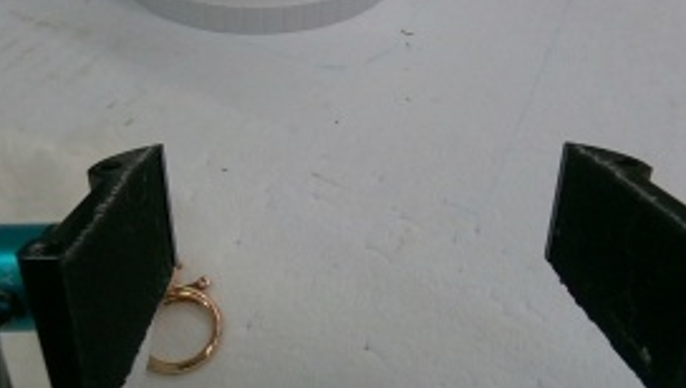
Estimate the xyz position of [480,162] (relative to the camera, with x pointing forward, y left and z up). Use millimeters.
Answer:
(228, -56, 13)

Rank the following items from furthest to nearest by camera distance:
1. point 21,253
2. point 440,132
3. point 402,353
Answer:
point 440,132
point 402,353
point 21,253

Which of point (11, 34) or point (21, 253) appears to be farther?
point (11, 34)

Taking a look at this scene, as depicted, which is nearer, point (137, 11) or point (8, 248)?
point (8, 248)

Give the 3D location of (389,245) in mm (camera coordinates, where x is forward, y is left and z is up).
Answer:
(197, -16, -19)

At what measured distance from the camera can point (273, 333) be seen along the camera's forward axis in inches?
6.72

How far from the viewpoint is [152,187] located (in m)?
0.104

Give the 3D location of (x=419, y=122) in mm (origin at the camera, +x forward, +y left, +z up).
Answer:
(242, -33, 31)

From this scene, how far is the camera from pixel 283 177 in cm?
21.5

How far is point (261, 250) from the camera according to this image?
0.627 ft

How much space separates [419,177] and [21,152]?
0.524 feet

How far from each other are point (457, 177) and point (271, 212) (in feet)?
0.250

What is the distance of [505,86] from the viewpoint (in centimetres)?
26.3

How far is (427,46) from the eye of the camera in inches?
11.07

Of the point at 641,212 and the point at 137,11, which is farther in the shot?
the point at 137,11

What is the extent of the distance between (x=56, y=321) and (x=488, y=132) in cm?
20.1

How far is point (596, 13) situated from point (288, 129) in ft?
0.645

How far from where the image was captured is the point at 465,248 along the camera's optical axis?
0.652 ft

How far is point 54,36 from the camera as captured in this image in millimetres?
267

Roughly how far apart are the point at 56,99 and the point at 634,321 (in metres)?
0.236

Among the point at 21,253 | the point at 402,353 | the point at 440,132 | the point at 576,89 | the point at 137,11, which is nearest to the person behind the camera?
the point at 21,253

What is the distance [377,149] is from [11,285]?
16.7 cm

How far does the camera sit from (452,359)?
170mm
